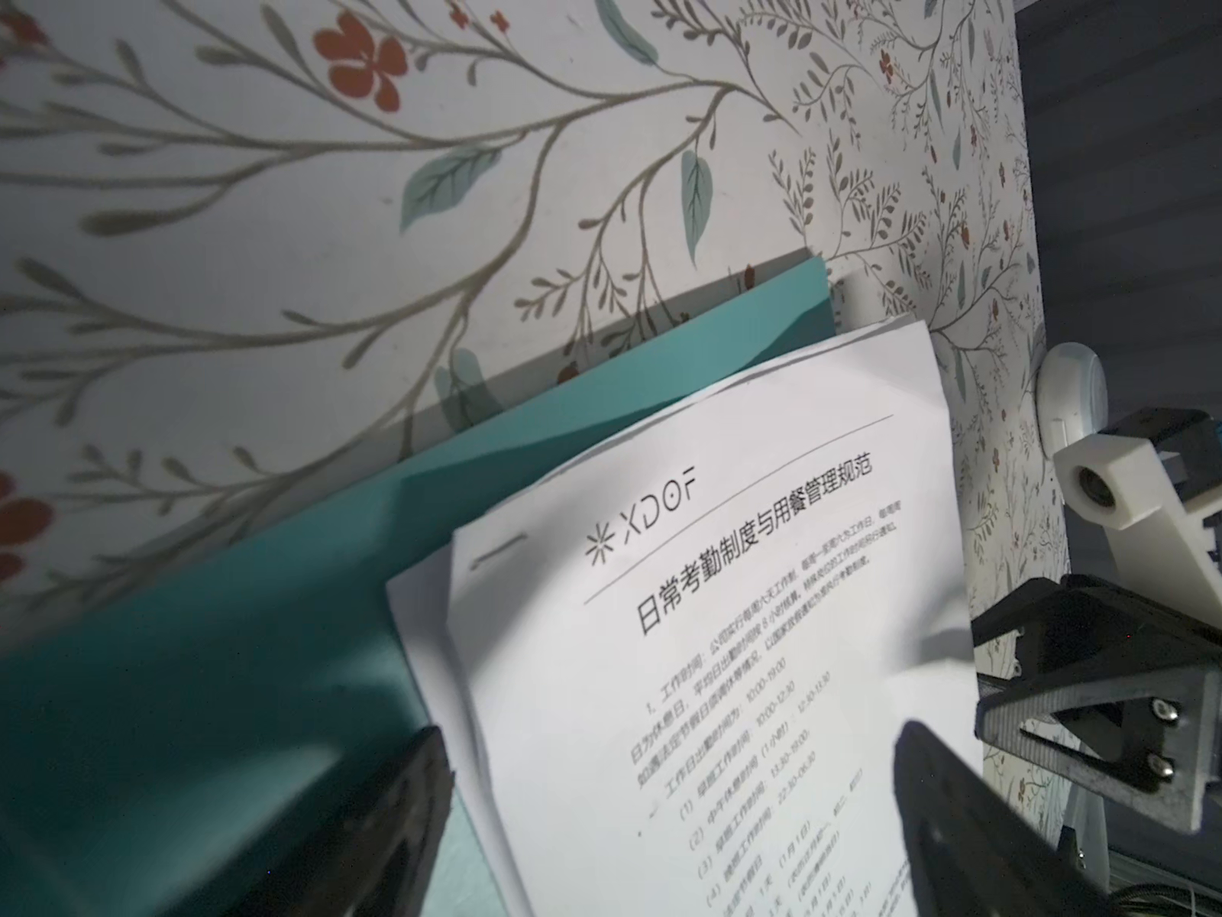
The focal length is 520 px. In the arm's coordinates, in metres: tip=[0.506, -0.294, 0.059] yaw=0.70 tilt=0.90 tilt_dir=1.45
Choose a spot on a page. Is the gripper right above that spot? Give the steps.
Page: pixel (712, 613)
Spot straight below the gripper: (568, 708)
Offset right in the picture ≈ 0.049 m
Offset up in the picture ≈ 0.013 m
Picture right, in the arm's axes = (cos(yaw), sin(yaw)) = (cos(0.70), sin(0.70)) = (0.765, 0.644)
Picture up, in the arm's axes = (-sin(yaw), cos(yaw)) = (-0.644, 0.765)
Move = offset right × picture right + offset up × picture up = 0.049 × (0.765, 0.644) + 0.013 × (-0.644, 0.765) = (0.029, 0.042) m
Target = tip + move = (0.506, -0.294) + (0.029, 0.042) = (0.535, -0.252) m
Distance to move = √(0.029² + 0.042²) = 0.051 m
Lined up (within 0.02 m)? 0.051 ≥ 0.02, so no
